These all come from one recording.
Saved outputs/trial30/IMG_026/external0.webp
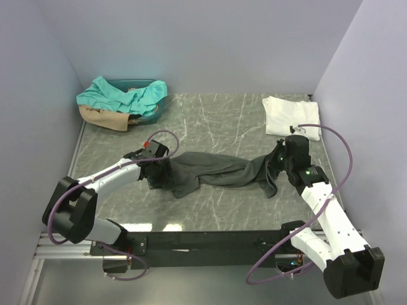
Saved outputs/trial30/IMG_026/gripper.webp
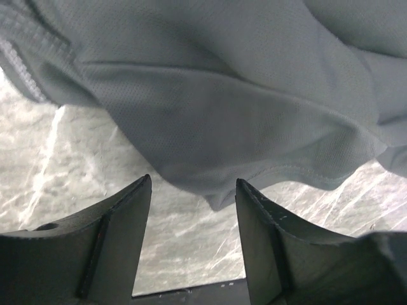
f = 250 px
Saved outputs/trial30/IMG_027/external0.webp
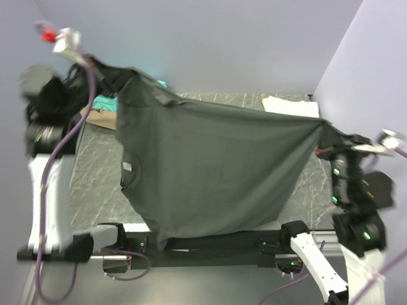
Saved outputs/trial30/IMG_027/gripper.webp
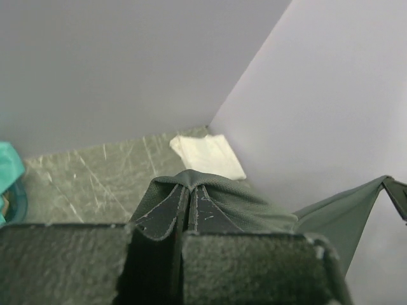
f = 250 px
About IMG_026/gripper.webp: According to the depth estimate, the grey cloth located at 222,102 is 0.125 metres from the camera.
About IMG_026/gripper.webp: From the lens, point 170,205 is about 0.194 metres away.
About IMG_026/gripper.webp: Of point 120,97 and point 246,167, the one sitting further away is point 246,167.
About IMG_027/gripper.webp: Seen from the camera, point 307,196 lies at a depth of 0.887 metres.
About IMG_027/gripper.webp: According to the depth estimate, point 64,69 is 0.527 metres from the camera.
